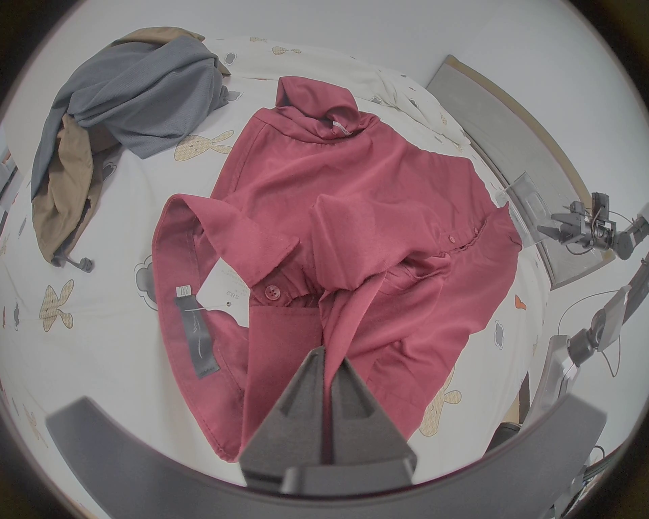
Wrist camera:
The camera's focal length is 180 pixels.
Query: Say the depth of the surface at column 407, row 110. [cm] Leave out the unit.
Result: 43.8
Query: Can you tell how far the surface at column 253, row 320 is from the camera? [cm] Leave out the unit.
Result: 10.4
Query: Depth estimate for the surface at column 370, row 151, please. [cm] Leave out the unit.
Result: 23.4
Query: Could you estimate how far the surface at column 168, row 296 is from the camera? [cm] Leave out the unit.
Result: 8.7
Query: What's the camera depth reading for the surface at column 374, row 128? [cm] Leave out the unit.
Result: 24.6
Query: Out of the surface at column 312, row 279 and the surface at column 456, row 293, which is closer in?
Result: surface at column 312, row 279
Query: Now find how far the surface at column 168, row 296 is from the surface at column 374, row 128. [cm] Leave out the unit.
Result: 34.3
Query: Using depth, how far is the surface at column 456, row 293 from the surface at column 253, row 320? [cm] Leave out the unit.
Result: 21.4
